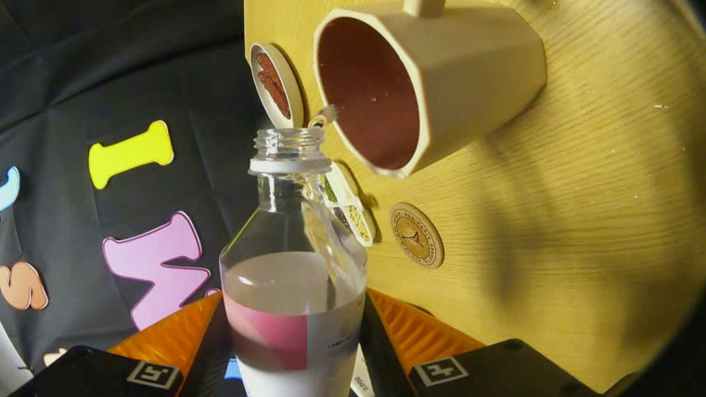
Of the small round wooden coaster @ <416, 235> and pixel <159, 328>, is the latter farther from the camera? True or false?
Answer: False.
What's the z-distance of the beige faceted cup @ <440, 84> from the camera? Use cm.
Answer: It's 9.1 cm away.
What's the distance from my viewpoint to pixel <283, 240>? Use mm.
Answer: About 109 mm from the camera.
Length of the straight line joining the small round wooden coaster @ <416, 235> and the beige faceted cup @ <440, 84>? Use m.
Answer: roughly 0.251 m
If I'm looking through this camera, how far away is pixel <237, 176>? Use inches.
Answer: Close to 29.4 in.
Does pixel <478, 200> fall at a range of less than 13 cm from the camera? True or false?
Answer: False.
